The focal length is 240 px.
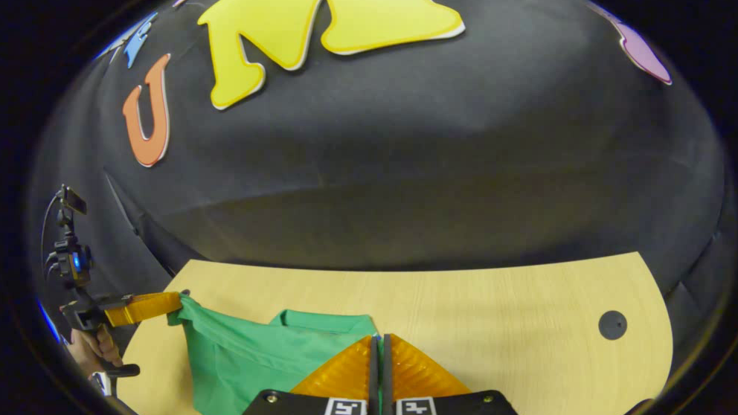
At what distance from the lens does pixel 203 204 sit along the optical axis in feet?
1.316

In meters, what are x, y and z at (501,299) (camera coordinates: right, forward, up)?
(0.181, 0.265, -0.137)

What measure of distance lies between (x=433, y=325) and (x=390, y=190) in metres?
0.202

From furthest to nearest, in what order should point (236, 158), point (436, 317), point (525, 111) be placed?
1. point (236, 158)
2. point (436, 317)
3. point (525, 111)

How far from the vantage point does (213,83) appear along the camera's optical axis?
25.9 cm

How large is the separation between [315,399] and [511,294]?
0.308 meters

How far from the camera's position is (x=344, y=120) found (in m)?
0.252

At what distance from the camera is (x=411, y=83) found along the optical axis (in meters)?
0.211

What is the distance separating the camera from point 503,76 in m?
0.175

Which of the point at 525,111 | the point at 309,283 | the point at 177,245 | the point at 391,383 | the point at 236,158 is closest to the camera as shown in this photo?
the point at 391,383

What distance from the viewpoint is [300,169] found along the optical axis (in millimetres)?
303

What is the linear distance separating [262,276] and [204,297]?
16.6 centimetres

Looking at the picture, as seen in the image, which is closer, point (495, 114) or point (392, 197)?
point (495, 114)

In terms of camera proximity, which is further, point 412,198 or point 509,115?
point 412,198

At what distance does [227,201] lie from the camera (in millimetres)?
378

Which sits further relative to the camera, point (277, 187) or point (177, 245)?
point (177, 245)

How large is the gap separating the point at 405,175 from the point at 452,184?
5.5 cm

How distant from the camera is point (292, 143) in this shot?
286 millimetres

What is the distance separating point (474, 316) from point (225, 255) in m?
0.542

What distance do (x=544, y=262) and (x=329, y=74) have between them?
428 mm

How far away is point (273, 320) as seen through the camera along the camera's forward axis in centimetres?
30.8

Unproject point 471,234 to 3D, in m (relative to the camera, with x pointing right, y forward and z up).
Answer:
(0.138, 0.299, -0.039)

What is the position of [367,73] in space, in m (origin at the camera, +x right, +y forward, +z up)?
(-0.004, 0.216, 0.163)
